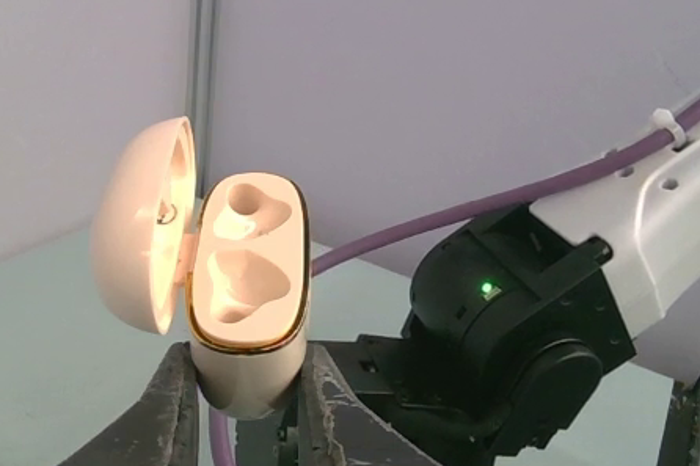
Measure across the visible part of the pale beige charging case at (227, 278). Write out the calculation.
Actual size ~ 4.2 cm
Endpoints: (102, 203), (306, 326)
Apparent size = sqrt((306 - 102)**2 + (326 - 203)**2) = 238 px
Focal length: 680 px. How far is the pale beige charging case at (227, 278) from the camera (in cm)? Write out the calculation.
Distance = focal length * actual size / apparent size = 680 * 4.2 / 238 = 12.0 cm
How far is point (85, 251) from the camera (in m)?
0.84
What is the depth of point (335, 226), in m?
0.96
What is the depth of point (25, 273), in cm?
77.9
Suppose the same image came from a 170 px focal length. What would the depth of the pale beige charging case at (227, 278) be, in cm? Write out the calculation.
Distance = focal length * actual size / apparent size = 170 * 4.2 / 238 = 3.0 cm
